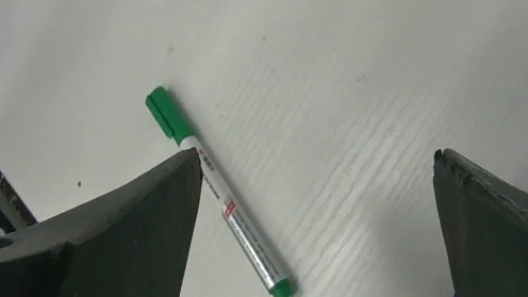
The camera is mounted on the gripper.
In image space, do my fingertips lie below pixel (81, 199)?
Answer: no
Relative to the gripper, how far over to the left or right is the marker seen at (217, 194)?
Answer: left 5.3 centimeters
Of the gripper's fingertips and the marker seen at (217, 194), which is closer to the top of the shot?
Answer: the gripper's fingertips
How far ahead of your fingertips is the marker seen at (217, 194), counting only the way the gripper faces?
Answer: 3.4 centimeters
